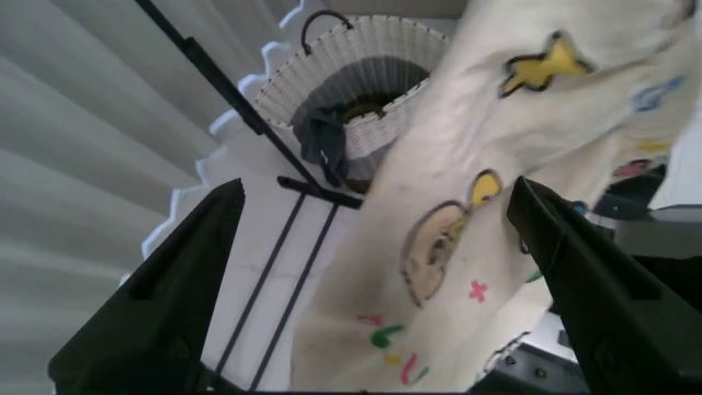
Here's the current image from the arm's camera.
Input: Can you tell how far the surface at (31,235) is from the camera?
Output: That's 103 cm.
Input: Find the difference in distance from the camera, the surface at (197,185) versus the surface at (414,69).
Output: 44 cm behind.
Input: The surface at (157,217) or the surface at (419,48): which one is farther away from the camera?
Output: The surface at (157,217) is the farther one.
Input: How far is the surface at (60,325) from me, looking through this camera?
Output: About 121 cm.
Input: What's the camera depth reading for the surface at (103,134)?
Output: 112 cm from the camera.
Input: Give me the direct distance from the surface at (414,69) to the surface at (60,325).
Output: My estimate is 145 cm.
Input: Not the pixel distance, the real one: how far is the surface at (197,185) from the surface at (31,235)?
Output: Just about 56 cm.
